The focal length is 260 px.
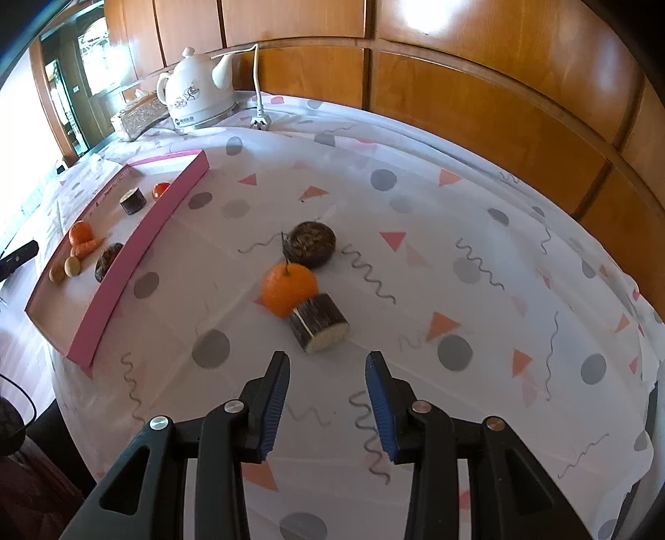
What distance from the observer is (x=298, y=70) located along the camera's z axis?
0.348m

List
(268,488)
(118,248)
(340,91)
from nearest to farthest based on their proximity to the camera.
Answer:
(268,488) < (118,248) < (340,91)

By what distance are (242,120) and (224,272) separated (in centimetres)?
37.4

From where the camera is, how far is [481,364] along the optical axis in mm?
171

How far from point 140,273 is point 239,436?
0.225m

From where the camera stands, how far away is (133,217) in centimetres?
25.5

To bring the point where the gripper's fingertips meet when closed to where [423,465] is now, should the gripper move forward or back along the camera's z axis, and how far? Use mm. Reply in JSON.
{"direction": "back", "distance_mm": 78}

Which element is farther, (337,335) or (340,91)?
(340,91)

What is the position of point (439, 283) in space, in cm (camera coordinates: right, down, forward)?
(10.0, -0.6, 21.1)

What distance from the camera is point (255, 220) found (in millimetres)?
246

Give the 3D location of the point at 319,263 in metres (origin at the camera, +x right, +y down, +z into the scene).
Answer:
(-0.005, -0.022, 0.210)

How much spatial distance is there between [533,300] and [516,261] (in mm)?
43

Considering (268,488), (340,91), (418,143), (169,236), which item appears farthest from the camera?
(340,91)

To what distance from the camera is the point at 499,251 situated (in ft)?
0.713

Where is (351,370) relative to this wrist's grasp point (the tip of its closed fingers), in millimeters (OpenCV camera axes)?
(17, 20, 43)

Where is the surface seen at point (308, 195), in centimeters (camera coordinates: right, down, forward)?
(-2.0, -10.5, 26.8)

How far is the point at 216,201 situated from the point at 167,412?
226mm

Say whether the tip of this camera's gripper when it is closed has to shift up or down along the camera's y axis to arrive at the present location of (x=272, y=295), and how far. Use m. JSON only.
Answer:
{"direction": "up", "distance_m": 0.032}

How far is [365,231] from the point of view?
0.241 meters

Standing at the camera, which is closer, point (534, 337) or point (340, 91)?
point (534, 337)

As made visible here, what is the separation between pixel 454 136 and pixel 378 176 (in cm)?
16.6

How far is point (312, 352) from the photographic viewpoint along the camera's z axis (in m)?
0.178

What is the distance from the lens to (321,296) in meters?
0.167

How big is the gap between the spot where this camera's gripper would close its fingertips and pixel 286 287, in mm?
64

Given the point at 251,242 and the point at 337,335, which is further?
the point at 251,242

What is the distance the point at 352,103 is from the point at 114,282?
1.434 ft

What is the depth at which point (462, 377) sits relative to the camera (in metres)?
0.167
